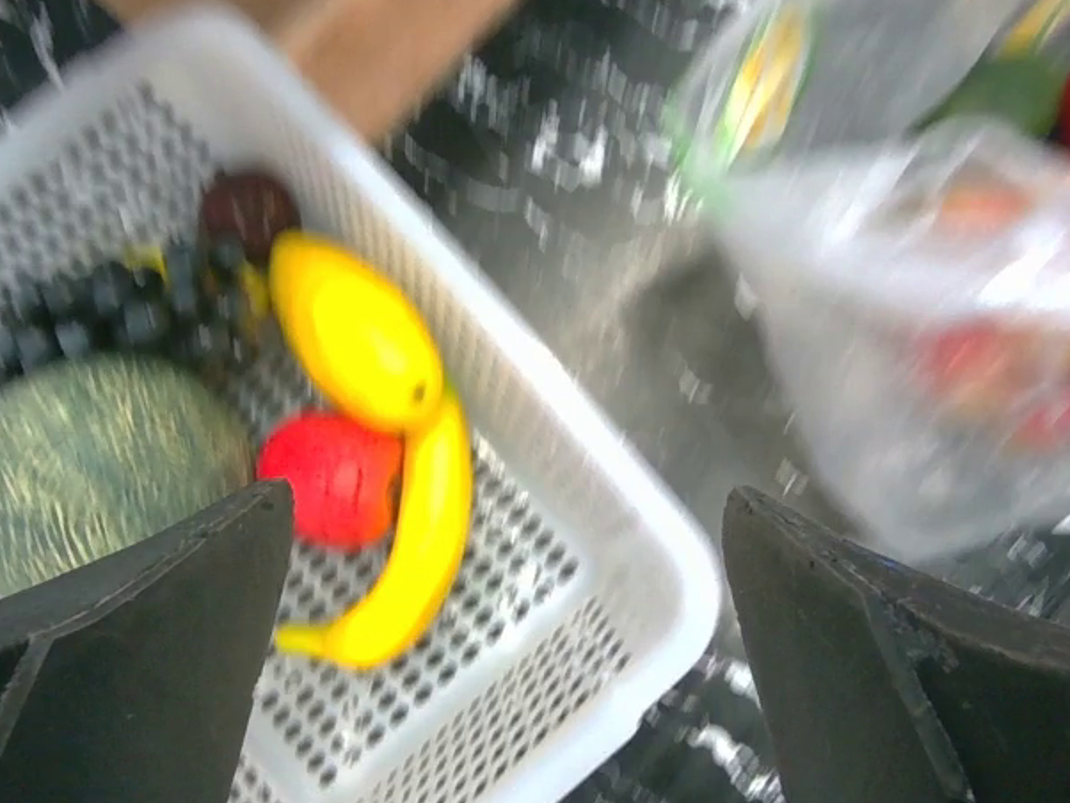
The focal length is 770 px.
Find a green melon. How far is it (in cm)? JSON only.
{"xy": [87, 466], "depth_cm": 28.8}
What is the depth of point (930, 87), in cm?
34.1
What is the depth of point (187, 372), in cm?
33.4
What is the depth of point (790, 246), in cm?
21.9
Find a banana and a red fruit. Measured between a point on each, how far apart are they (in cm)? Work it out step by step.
Banana: pixel (415, 528), depth ~ 35.4 cm
Red fruit: pixel (331, 477), depth ~ 33.9 cm
Offset in the image plane ~ 4.3 cm
Depth offset = 35.4 - 33.9 = 1.5 cm
Distance = sqrt(offset in the image plane**2 + depth offset**2) = sqrt(4.3**2 + 1.5**2) = 4.6 cm
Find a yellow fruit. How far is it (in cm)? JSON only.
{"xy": [354, 331], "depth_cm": 32.4}
